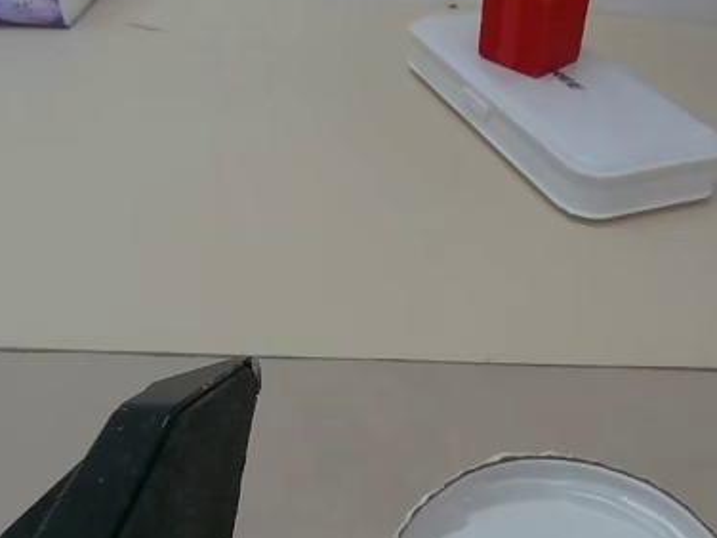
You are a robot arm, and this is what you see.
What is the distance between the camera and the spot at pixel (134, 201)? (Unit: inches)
approx. 13.0 in
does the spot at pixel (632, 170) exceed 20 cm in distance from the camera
yes
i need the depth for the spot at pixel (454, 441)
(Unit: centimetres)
approx. 22.0 cm
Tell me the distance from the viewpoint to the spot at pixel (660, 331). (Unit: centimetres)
approx. 26.1 cm
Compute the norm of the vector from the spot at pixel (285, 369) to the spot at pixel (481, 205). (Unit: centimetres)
approx. 13.0 cm
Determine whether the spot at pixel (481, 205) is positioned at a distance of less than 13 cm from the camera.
no
